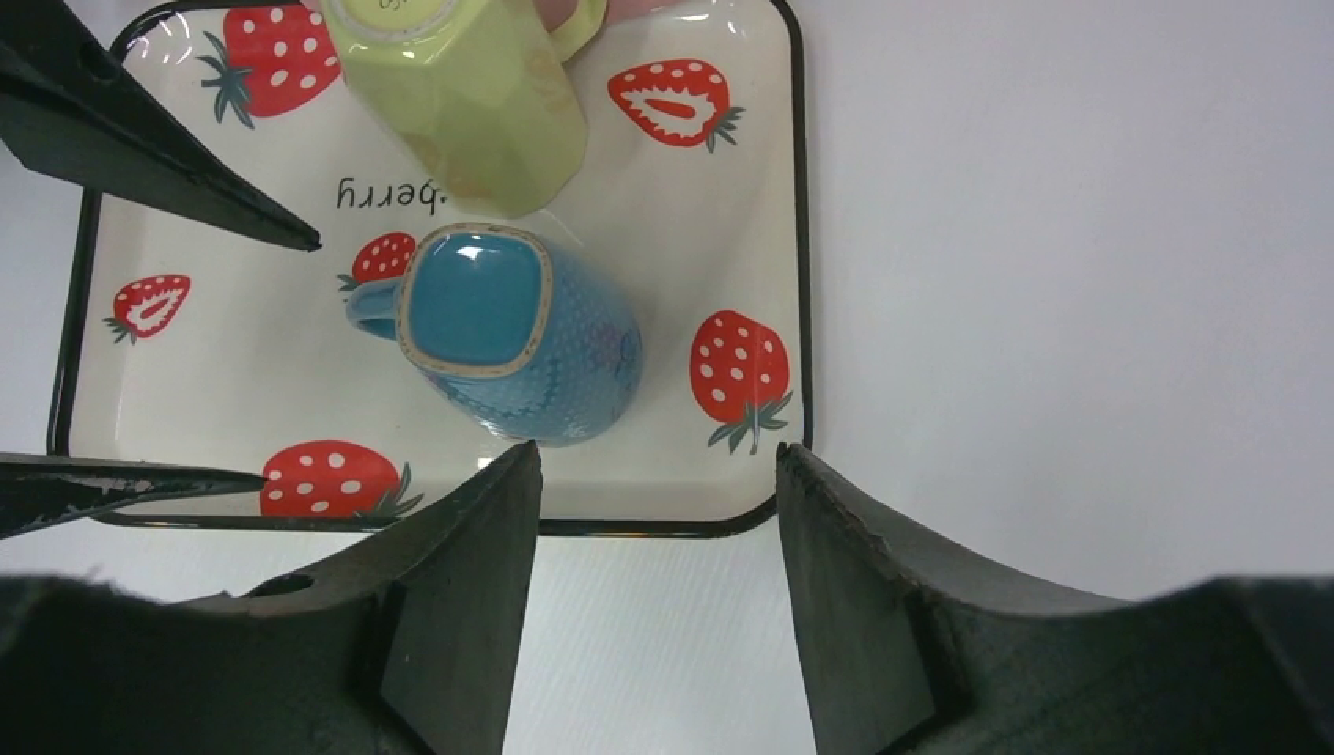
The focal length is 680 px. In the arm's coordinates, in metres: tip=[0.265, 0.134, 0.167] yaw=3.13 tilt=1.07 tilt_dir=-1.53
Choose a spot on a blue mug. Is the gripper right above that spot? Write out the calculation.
Blue mug: at (502, 315)
Where the gripper would land: (690, 480)
Error right in the image ≈ -0.053 m
Error up in the image ≈ 0.046 m
Image right, in the arm's axes = (cos(yaw), sin(yaw)) = (cos(3.13), sin(3.13)) = (-1.000, 0.012)
Image up, in the arm's axes = (-sin(yaw), cos(yaw)) = (-0.012, -1.000)
Move = error right * image right + error up * image up = -0.053 * (-1.000, 0.012) + 0.046 * (-0.012, -1.000) = (0.052, -0.047) m
Goal = tip + move = (0.265, 0.134) + (0.052, -0.047) = (0.317, 0.087) m
Length of the move = sqrt(0.052^2 + (-0.047)^2) = 0.070 m
Lined up (within 0.02 m)? 0.070 >= 0.02, so no
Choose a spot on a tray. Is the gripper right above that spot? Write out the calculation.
Tray: at (224, 373)
Where the gripper would land: (690, 480)
Error right in the image ≈ -0.226 m
Error up in the image ≈ 0.050 m
Image right, in the arm's axes = (cos(yaw), sin(yaw)) = (cos(3.13), sin(3.13)) = (-1.000, 0.012)
Image up, in the arm's axes = (-sin(yaw), cos(yaw)) = (-0.012, -1.000)
Move = error right * image right + error up * image up = -0.226 * (-1.000, 0.012) + 0.050 * (-0.012, -1.000) = (0.225, -0.053) m
Goal = tip + move = (0.265, 0.134) + (0.225, -0.053) = (0.490, 0.081) m
Length of the move = sqrt(0.225^2 + (-0.053)^2) = 0.231 m
Lined up (within 0.02 m)? 0.231 >= 0.02, so no
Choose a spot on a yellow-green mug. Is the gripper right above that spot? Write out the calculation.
Yellow-green mug: at (452, 62)
Where the gripper would land: (690, 480)
Error right in the image ≈ -0.074 m
Error up in the image ≈ 0.135 m
Image right, in the arm's axes = (cos(yaw), sin(yaw)) = (cos(3.13), sin(3.13)) = (-1.000, 0.012)
Image up, in the arm's axes = (-sin(yaw), cos(yaw)) = (-0.012, -1.000)
Move = error right * image right + error up * image up = -0.074 * (-1.000, 0.012) + 0.135 * (-0.012, -1.000) = (0.072, -0.136) m
Goal = tip + move = (0.265, 0.134) + (0.072, -0.136) = (0.337, -0.002) m
Length of the move = sqrt(0.072^2 + (-0.136)^2) = 0.154 m
Lined up (within 0.02 m)? 0.154 >= 0.02, so no
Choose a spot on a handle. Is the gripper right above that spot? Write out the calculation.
Handle: at (373, 302)
Where the gripper would land: (690, 480)
Error right in the image ≈ -0.116 m
Error up in the image ≈ 0.064 m
Image right, in the arm's axes = (cos(yaw), sin(yaw)) = (cos(3.13), sin(3.13)) = (-1.000, 0.012)
Image up, in the arm's axes = (-sin(yaw), cos(yaw)) = (-0.012, -1.000)
Move = error right * image right + error up * image up = -0.116 * (-1.000, 0.012) + 0.064 * (-0.012, -1.000) = (0.115, -0.065) m
Goal = tip + move = (0.265, 0.134) + (0.115, -0.065) = (0.380, 0.069) m
Length of the move = sqrt(0.115^2 + (-0.065)^2) = 0.132 m
Lined up (within 0.02 m)? 0.132 >= 0.02, so no
